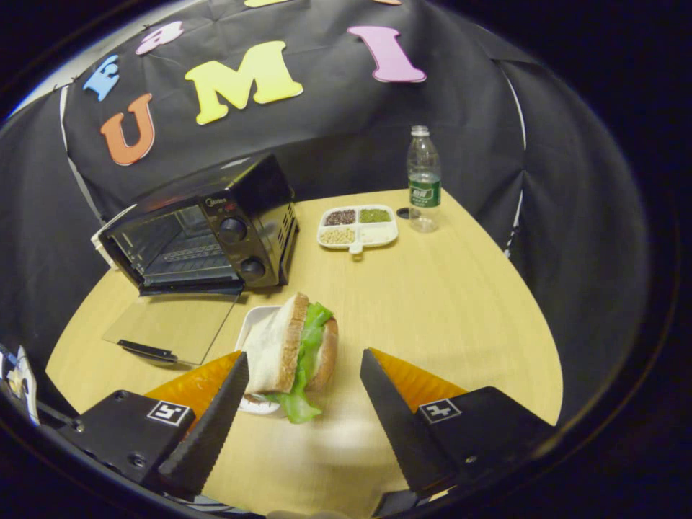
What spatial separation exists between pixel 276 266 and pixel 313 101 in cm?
51.7

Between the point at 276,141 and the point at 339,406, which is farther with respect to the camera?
the point at 276,141

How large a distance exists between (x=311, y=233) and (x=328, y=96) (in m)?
0.434

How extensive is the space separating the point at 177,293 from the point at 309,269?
0.264m

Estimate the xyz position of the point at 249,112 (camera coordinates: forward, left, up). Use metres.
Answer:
(0.483, 0.243, 0.481)

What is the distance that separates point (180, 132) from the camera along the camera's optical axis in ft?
1.550

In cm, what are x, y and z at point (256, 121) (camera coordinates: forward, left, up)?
(50.3, 22.8, 44.8)

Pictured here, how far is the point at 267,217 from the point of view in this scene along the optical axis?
1.090 ft

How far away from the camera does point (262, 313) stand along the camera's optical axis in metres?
0.266

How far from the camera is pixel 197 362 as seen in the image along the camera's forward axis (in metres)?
0.254

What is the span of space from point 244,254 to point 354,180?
444mm

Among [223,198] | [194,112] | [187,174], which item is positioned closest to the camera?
[223,198]

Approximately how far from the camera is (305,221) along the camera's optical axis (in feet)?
1.798

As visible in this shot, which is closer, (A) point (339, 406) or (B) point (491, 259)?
(A) point (339, 406)

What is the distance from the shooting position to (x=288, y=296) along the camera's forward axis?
353mm

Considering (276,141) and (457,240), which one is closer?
(457,240)

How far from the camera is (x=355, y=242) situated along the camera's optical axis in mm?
430

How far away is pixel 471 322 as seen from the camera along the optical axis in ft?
0.890

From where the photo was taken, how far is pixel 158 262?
14.86 inches

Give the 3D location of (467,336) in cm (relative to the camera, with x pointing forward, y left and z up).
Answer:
(25.5, -16.4, -11.0)

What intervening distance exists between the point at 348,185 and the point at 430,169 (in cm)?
31.8

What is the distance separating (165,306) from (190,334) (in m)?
0.129

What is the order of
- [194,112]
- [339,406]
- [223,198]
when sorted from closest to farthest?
[339,406], [223,198], [194,112]
